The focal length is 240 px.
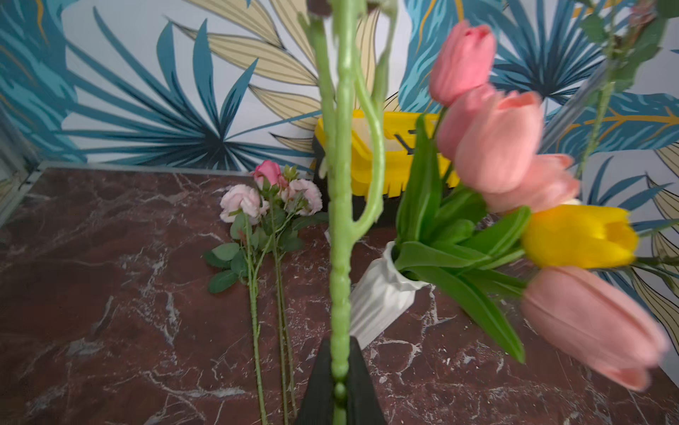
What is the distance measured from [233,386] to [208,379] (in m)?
0.030

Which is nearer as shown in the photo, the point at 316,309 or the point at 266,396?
the point at 266,396

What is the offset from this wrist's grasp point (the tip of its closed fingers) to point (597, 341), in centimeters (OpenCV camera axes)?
(10.6, -0.1, 0.2)

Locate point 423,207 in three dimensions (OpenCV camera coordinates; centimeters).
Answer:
(6.1, -0.3, 17.4)

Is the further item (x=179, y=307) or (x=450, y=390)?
(x=450, y=390)

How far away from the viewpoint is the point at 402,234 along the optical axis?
0.216 metres

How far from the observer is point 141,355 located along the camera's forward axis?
11.08 inches

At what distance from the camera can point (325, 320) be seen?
365 mm

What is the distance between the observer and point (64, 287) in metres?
0.304

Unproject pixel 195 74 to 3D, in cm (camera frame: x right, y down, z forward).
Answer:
(-24.3, -21.5, 40.0)

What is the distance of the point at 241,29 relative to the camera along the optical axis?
375mm

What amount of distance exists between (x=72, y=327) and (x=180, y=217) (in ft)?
0.594

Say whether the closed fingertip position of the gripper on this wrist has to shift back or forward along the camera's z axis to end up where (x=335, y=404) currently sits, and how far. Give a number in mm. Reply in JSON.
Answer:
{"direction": "back", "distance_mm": 27}

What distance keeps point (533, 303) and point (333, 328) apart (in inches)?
4.14

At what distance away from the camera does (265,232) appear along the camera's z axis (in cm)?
40.7

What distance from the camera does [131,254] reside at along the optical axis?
13.83 inches

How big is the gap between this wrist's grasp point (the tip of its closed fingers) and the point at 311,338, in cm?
28.1

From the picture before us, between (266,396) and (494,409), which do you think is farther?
(494,409)

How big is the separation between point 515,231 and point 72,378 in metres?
0.434

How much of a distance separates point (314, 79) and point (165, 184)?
1.109ft

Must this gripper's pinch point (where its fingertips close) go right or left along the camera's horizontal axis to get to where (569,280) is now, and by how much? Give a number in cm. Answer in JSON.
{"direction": "right", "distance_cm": 10.5}

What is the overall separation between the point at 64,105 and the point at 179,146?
0.158m

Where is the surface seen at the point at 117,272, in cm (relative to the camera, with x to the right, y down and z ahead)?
(-31.0, 8.0, 33.1)

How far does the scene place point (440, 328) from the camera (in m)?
0.411

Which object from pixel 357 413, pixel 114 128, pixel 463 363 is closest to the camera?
pixel 357 413

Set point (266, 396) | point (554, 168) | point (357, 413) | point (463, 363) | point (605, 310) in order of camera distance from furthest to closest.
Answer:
1. point (463, 363)
2. point (266, 396)
3. point (554, 168)
4. point (605, 310)
5. point (357, 413)

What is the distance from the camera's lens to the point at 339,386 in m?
0.072
